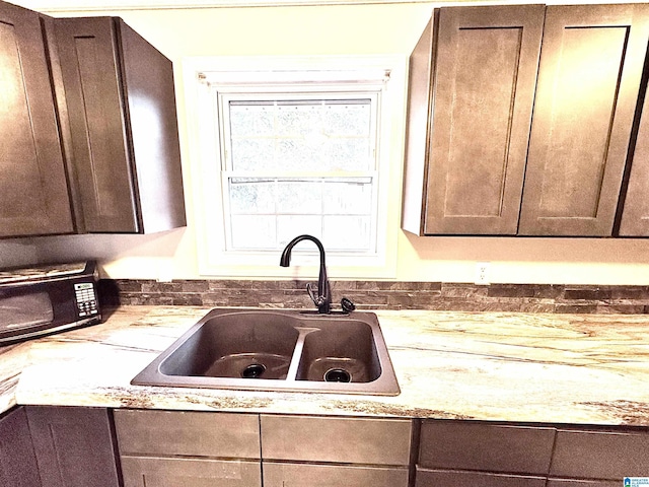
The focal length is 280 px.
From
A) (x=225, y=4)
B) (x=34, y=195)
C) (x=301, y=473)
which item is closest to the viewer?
(x=301, y=473)

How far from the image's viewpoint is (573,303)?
1.42m

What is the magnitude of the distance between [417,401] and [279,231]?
1.07 meters

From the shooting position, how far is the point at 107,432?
885 millimetres

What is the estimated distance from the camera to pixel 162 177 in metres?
1.26

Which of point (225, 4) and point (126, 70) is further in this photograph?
point (225, 4)

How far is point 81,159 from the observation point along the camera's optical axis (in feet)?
3.57

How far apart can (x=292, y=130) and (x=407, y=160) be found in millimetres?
621

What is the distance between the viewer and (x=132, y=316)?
4.61ft

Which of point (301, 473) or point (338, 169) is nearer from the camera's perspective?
point (301, 473)

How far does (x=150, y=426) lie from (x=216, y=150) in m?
1.20

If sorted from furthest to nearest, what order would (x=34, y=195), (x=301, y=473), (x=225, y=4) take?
(x=225, y=4) → (x=34, y=195) → (x=301, y=473)

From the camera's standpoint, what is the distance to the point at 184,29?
1.32 meters

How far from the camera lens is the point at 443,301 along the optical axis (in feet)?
4.79

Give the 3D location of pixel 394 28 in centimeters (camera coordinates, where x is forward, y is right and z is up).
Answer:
(127, 32, 97)

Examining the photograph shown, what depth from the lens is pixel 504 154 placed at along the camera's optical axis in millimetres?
1048

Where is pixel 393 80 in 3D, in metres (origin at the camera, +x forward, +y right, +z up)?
(1.30, 0.32, 0.75)

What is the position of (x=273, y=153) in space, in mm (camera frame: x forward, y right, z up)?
(1521, -277, 486)

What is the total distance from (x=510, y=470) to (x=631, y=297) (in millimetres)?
1177

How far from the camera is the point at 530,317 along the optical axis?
140 cm

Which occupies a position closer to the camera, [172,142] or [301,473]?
[301,473]

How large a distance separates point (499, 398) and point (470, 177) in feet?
2.46

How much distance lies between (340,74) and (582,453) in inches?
64.9
